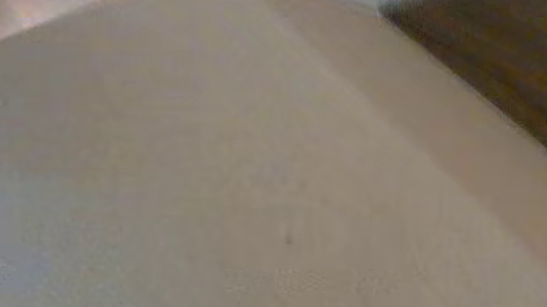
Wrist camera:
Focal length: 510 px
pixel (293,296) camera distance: 11.0 cm.
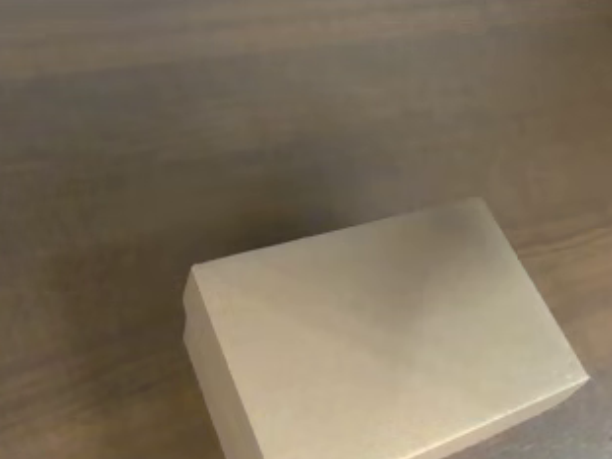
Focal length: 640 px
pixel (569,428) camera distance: 45.1 cm.
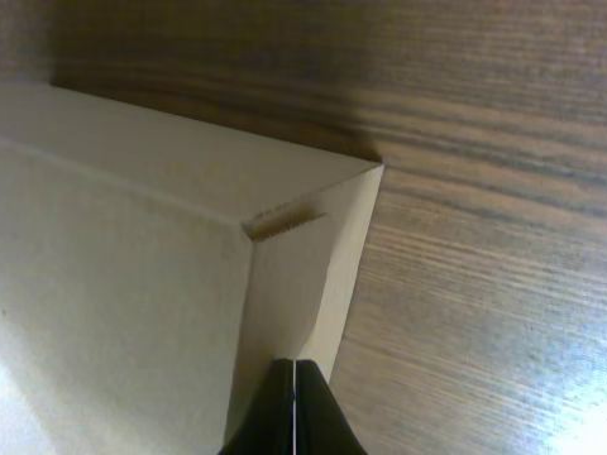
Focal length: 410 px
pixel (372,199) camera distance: 15.7 cm.
